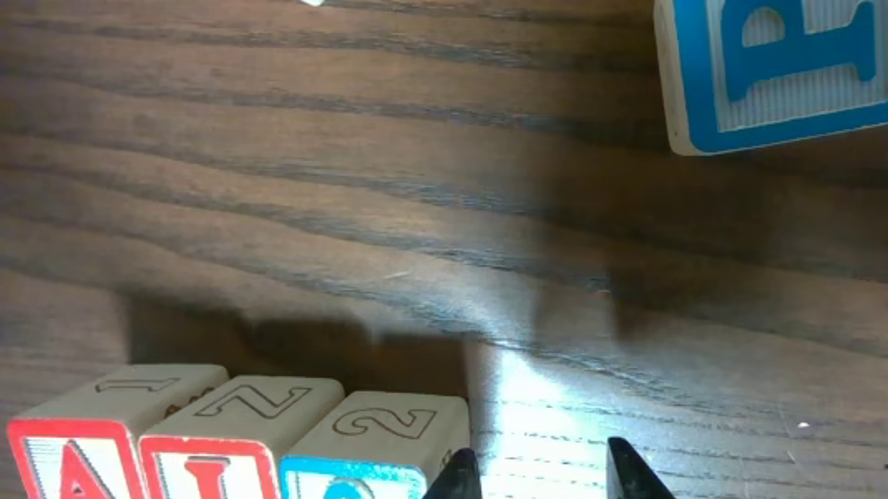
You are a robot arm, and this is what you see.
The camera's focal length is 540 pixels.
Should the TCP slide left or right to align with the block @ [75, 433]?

left

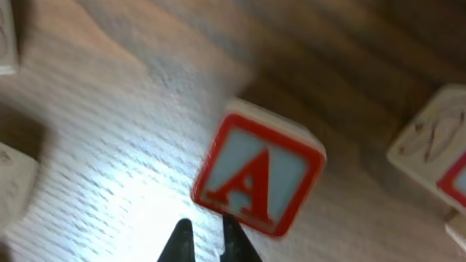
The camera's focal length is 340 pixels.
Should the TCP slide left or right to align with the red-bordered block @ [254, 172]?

right

